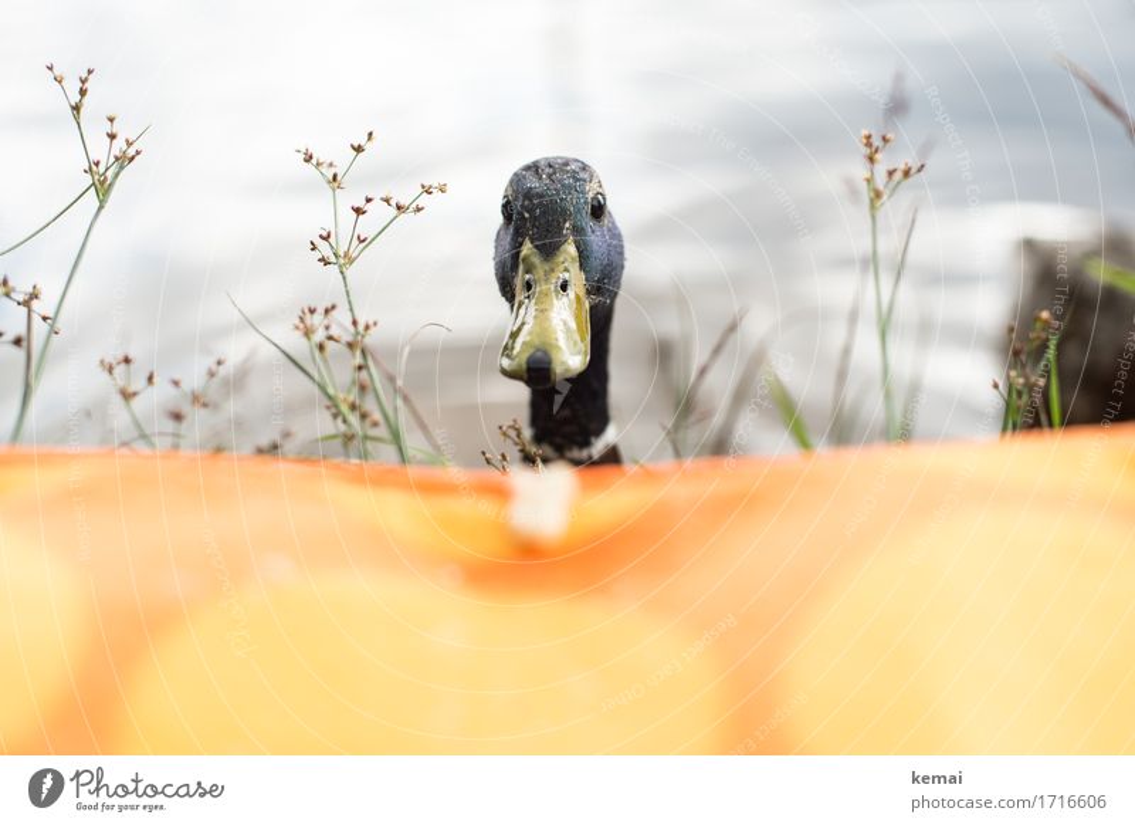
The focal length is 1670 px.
the green blade of grass at (295, 364) z-depth (inches):
18.7
true distance the thin plant stem at (51, 328) to the green blade of grass at (295, 364) (inches):
2.7
